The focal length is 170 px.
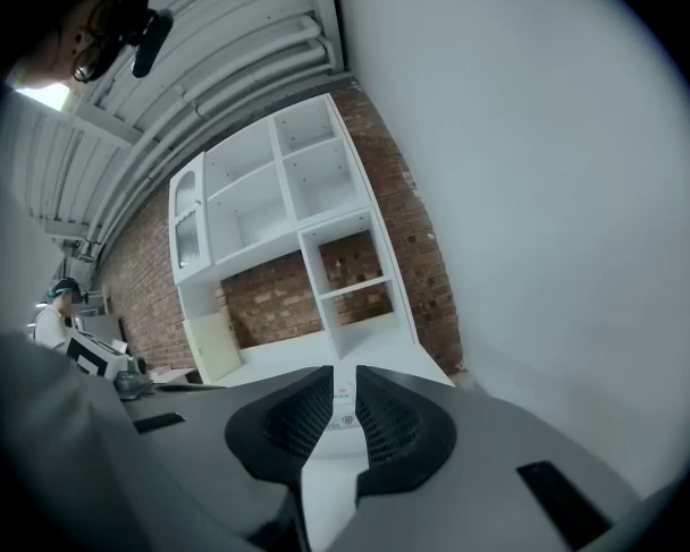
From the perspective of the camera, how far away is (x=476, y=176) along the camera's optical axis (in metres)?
0.40

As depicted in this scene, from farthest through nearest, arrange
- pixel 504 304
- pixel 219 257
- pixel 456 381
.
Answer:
pixel 456 381
pixel 219 257
pixel 504 304

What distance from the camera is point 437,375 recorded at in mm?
334

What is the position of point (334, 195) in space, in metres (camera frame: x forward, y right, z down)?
(0.810, -0.055, -0.400)

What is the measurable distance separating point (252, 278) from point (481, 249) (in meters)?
1.10

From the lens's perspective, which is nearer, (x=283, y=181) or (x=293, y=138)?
(x=283, y=181)

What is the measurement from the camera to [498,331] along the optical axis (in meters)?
0.48

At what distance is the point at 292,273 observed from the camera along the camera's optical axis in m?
0.90

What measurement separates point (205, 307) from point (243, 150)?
34.38 inches

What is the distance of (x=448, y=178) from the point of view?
54.1cm

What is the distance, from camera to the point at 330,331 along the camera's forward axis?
58.9cm

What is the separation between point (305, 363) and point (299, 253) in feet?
1.78

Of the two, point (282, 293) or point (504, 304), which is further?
point (282, 293)

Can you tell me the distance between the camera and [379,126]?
33.57 inches

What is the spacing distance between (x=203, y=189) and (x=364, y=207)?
75.7 cm

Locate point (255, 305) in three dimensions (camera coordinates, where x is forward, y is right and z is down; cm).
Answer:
(92.5, -51.5, 16.8)

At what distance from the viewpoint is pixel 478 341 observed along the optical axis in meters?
0.63

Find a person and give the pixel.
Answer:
[60, 310]
